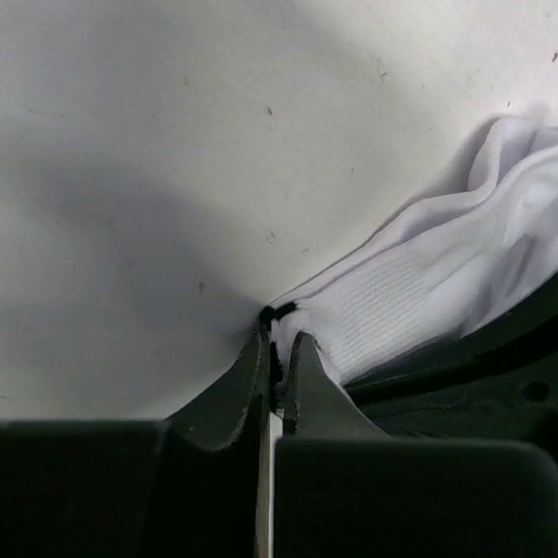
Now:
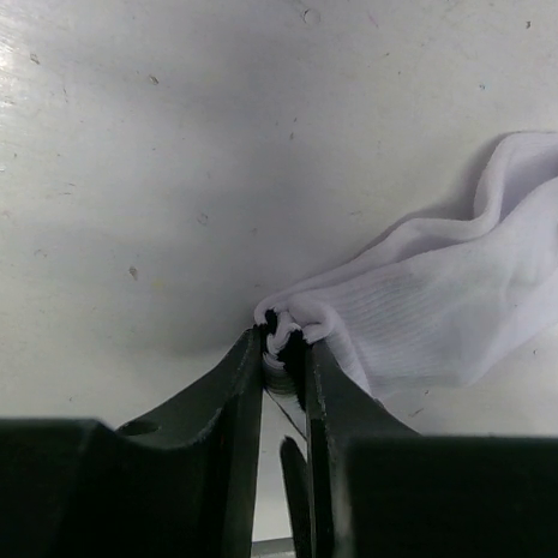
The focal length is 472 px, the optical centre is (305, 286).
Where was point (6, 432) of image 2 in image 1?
on the gripper
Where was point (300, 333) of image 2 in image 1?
moved
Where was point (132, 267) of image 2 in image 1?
[201, 281]
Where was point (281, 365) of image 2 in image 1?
moved
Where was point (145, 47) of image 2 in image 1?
[271, 84]
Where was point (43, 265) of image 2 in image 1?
[125, 276]
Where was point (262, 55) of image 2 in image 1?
[348, 103]
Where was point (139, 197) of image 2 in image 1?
[228, 214]
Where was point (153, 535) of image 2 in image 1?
on the gripper
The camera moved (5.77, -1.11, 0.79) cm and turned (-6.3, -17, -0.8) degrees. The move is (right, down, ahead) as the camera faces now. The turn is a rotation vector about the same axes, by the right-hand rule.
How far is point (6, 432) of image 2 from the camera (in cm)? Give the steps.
In image 1: it moves with the camera, so can't triangulate
Depth by eye ≈ 3.4 cm
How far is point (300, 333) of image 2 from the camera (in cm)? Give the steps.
In image 1: it moved, so can't triangulate
Depth by eye ≈ 14.4 cm
